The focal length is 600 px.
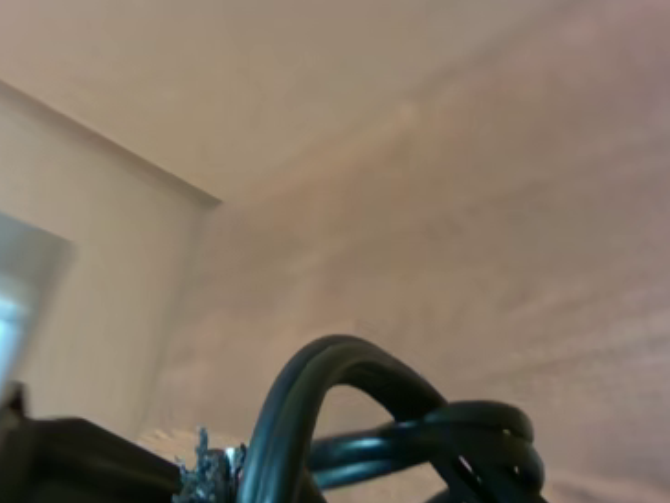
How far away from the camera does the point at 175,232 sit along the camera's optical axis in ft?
3.31

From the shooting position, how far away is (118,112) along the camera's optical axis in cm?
81.3

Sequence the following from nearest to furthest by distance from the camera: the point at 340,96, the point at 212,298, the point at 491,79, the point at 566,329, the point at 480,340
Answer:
the point at 566,329, the point at 480,340, the point at 491,79, the point at 340,96, the point at 212,298

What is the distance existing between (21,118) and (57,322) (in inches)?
12.71

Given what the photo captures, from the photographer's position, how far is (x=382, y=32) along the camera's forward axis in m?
0.59

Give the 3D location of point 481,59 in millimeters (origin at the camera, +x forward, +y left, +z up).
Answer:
(584, -136, 181)

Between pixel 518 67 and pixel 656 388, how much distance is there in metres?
0.31

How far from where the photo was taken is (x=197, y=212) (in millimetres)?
1032

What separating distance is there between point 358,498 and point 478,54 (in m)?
0.42

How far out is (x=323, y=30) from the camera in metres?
0.60

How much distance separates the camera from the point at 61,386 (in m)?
0.85

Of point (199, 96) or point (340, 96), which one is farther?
point (199, 96)

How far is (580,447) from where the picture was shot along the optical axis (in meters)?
0.36

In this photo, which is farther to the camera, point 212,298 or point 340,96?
point 212,298

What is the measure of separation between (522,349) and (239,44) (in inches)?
17.15

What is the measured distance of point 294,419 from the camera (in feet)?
0.27

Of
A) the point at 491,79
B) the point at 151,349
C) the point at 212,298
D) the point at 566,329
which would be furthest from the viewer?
the point at 151,349

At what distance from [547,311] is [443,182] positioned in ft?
0.59

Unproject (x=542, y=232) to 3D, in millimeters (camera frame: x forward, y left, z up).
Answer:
(445, -146, 14)

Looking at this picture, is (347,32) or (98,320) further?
(98,320)

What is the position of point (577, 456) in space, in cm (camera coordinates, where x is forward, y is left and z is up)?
(35.7, -13.8, -11.8)

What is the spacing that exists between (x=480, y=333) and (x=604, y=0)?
0.28 metres

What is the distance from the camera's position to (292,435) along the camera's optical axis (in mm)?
79
